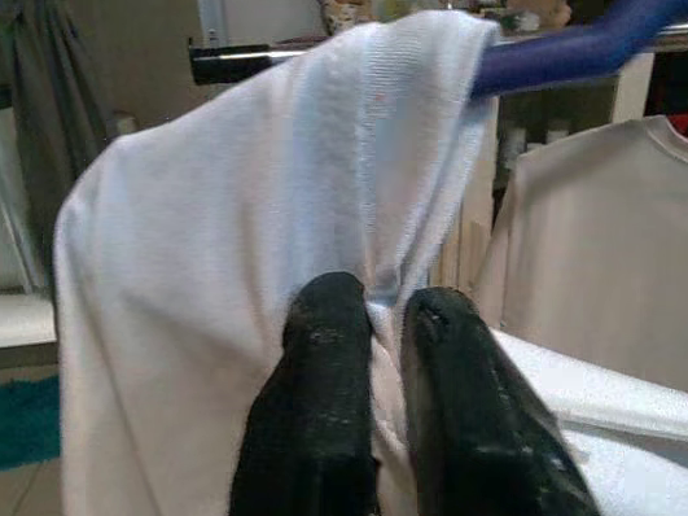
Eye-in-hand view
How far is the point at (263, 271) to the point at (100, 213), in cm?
The distance is about 5.0 centimetres.
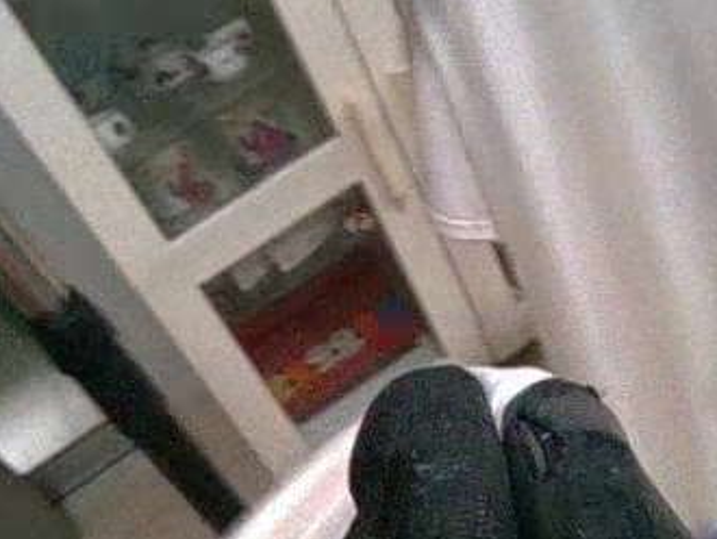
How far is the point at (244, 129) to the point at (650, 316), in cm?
The distance is about 65.2 centimetres.
